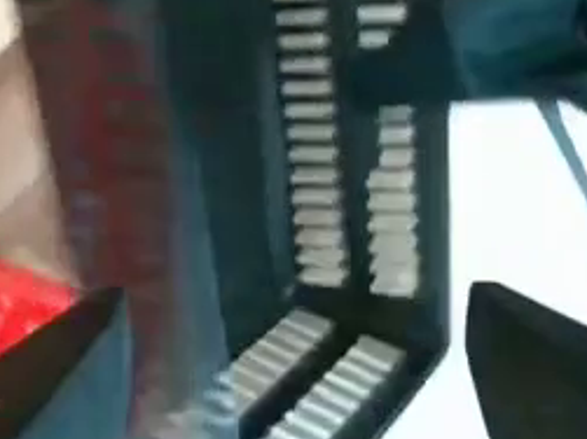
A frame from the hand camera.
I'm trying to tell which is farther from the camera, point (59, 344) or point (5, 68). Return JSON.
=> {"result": "point (5, 68)"}
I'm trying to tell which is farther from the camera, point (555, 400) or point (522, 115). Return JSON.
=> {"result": "point (522, 115)"}
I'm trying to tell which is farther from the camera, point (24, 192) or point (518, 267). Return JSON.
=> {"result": "point (518, 267)"}
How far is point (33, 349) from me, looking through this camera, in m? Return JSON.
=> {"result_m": 0.080}
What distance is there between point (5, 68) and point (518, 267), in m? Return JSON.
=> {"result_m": 0.318}
